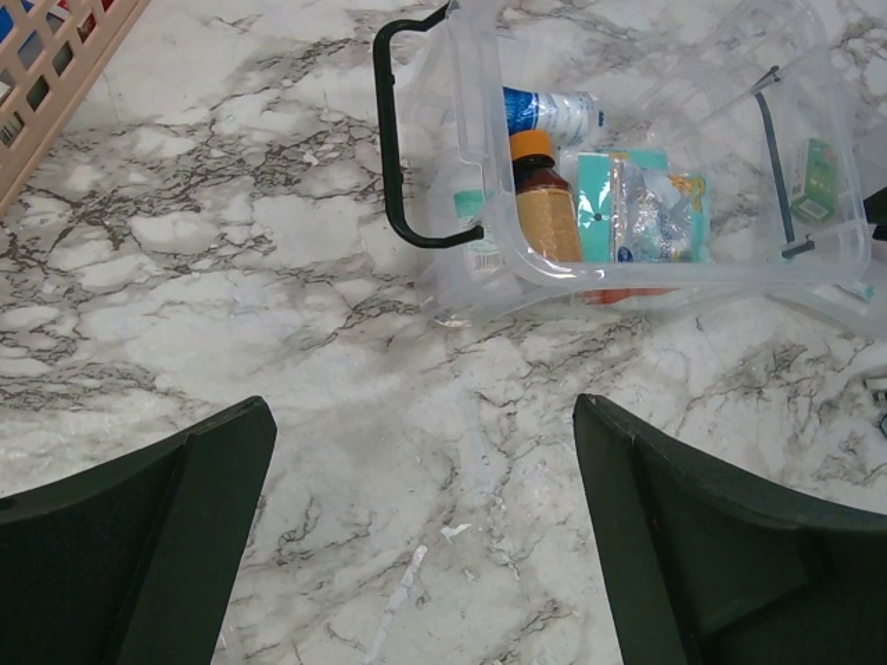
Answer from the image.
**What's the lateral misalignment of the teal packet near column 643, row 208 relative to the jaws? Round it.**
Right by 13 cm.

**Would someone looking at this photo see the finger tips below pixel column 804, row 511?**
No.

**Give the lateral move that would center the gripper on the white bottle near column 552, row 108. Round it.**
Right by 7 cm.

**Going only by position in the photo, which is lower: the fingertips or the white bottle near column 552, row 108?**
The fingertips.

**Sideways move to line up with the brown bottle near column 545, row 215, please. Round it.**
Right by 6 cm.

